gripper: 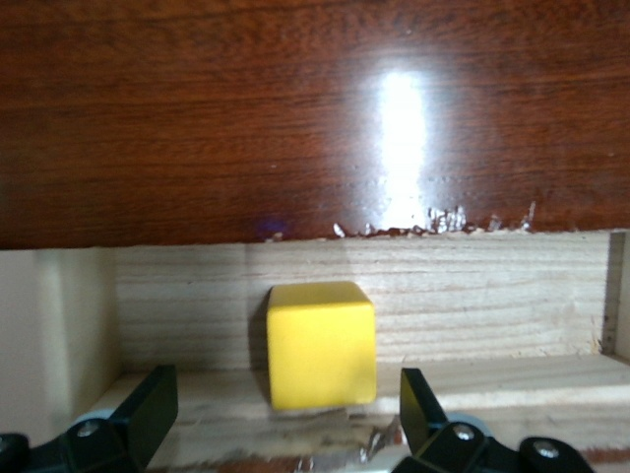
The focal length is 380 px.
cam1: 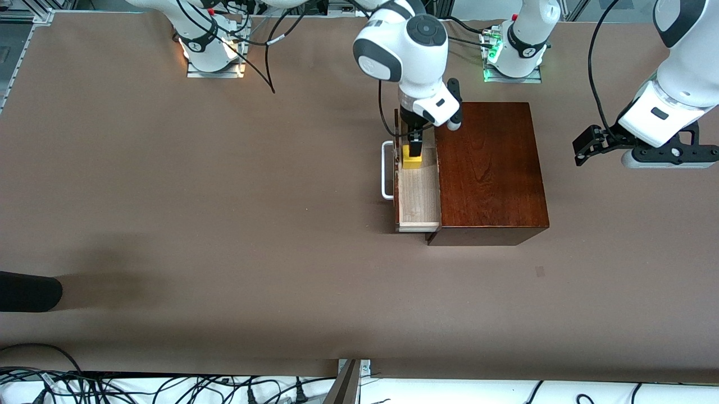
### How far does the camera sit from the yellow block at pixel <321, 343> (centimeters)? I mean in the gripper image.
17.3 centimeters

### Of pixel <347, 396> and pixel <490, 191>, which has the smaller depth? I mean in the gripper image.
Pixel <490, 191>

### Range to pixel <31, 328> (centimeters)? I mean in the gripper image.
22.5 centimeters

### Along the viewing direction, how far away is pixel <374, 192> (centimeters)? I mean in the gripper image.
13.1 centimeters

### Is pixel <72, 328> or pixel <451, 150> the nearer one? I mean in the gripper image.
Pixel <451, 150>

